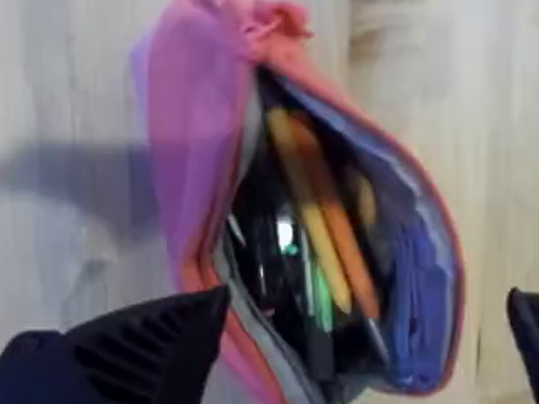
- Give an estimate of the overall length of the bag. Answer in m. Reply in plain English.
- The object referred to as the bag is roughly 0.216 meters long.
